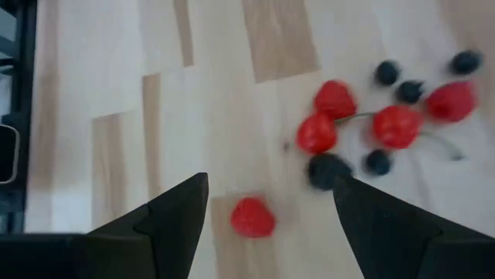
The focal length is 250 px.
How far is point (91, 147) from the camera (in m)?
0.188
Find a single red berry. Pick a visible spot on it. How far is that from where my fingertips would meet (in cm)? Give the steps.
Where the fingertips would meet: at (272, 182), depth ≈ 10.9 cm
Single red berry: at (250, 215), depth ≈ 14.1 cm
Forward = object depth - fingertip depth = 14.1 - 10.9 = 3.2 cm
Right of the fingertips ≈ -0.9 cm
Down from the fingertips ≈ 2.4 cm
Total distance = √(forward² + right² + down²) = √(3.2² + (-0.9)² + 2.4²) = 4.1 cm
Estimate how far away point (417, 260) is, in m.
0.060
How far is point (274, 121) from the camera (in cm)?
17.0
